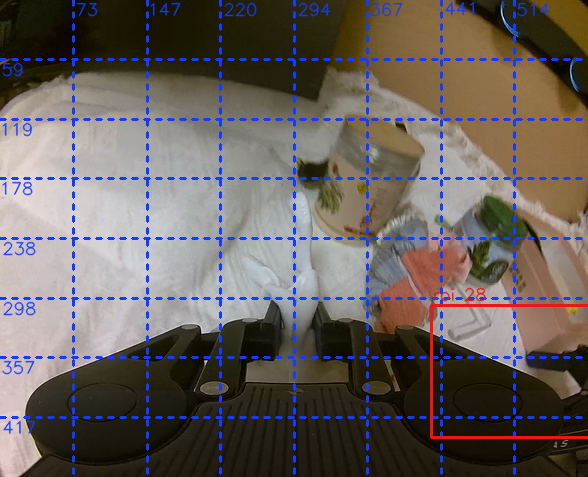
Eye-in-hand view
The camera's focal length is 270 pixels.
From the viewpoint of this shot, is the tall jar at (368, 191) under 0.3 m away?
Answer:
yes
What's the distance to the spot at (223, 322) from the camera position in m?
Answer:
0.168
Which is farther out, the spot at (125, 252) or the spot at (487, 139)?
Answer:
spot at (487, 139)
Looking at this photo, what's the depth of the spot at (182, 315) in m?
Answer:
0.163
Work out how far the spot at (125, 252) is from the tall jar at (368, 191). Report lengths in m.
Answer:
0.186
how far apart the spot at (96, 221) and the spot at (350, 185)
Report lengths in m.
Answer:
0.202
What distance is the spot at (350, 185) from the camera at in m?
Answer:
0.214
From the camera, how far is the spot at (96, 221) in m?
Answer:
0.170
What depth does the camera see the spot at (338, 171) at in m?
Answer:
0.218
